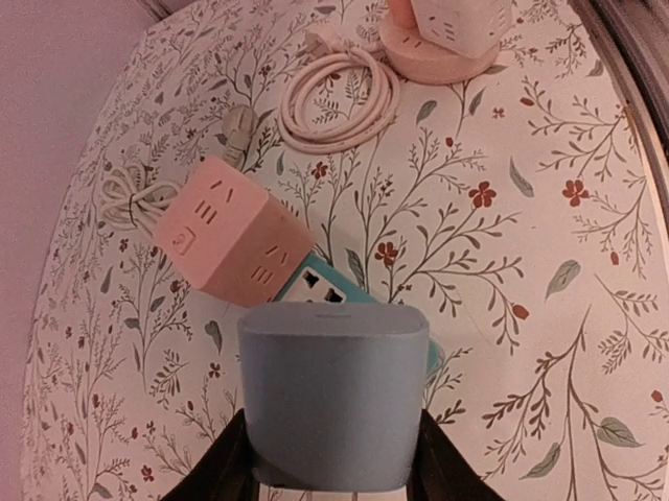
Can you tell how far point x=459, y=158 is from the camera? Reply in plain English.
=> Measured from the camera, point x=459, y=158 is 9 inches away.
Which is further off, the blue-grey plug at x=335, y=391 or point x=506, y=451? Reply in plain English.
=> Of the two, the blue-grey plug at x=335, y=391 and point x=506, y=451, the farther is point x=506, y=451.
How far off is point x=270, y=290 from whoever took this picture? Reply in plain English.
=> The camera's distance to point x=270, y=290 comes out to 8 inches.
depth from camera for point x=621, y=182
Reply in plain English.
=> Along the camera's viewing axis, point x=621, y=182 is 7 inches out.
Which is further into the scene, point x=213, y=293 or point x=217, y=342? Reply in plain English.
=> From the camera's viewpoint, the farther of point x=213, y=293 and point x=217, y=342 is point x=217, y=342.
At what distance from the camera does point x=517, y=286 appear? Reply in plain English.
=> Point x=517, y=286 sits 7 inches from the camera.
